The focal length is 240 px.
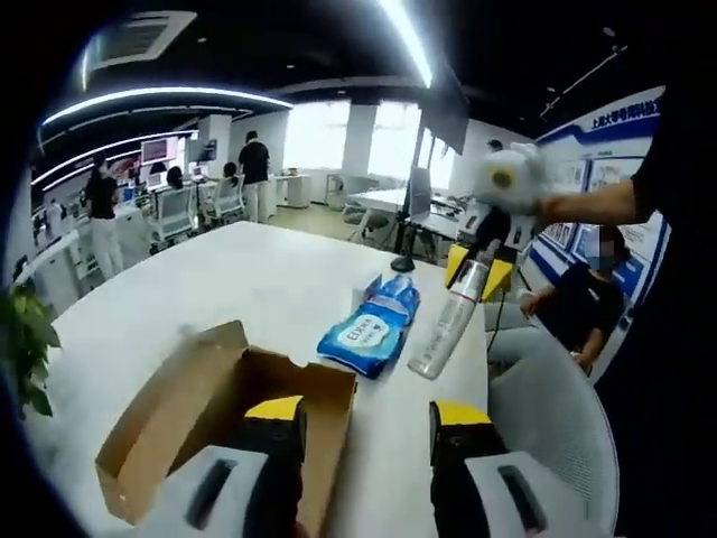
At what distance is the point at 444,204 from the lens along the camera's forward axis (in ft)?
5.550

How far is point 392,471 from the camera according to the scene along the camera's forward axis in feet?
0.799

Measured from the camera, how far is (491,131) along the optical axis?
3.135m

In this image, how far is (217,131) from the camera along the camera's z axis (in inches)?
141.65

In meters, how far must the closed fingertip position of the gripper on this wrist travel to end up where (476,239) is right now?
0.194

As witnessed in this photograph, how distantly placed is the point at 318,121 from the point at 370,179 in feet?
6.166

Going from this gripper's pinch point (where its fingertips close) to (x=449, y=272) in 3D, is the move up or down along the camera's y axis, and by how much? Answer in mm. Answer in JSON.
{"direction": "up", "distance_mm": 69}

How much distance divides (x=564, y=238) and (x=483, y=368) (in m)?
2.239

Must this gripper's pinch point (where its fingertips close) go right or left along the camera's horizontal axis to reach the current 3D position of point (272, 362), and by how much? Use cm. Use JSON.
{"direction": "left", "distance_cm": 12.7}

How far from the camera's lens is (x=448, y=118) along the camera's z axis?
83.5 centimetres

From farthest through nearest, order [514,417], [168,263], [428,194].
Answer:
[428,194], [168,263], [514,417]

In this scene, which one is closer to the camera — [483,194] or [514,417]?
[483,194]

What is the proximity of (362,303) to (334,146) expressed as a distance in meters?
4.735

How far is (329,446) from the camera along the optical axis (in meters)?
0.264

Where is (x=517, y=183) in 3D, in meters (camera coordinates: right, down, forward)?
(0.158, -0.115, 0.196)

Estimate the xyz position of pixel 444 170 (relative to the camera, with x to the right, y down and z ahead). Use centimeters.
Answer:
(139.5, -222.9, 380.0)

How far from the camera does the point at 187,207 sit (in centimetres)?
191.5

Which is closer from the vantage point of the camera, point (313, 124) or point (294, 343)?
point (294, 343)

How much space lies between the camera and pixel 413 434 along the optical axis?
0.974 ft

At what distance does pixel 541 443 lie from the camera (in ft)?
0.686

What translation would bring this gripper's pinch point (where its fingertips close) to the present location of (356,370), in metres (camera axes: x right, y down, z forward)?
(-0.018, 0.087, 0.271)

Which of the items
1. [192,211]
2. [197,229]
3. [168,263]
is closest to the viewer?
[168,263]

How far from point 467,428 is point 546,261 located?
2751mm

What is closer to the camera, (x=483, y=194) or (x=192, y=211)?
(x=483, y=194)

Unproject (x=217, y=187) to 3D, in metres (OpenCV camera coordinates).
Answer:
(-1.826, -1.254, 2.223)

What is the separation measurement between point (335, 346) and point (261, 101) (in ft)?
17.976

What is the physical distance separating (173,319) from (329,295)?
408mm
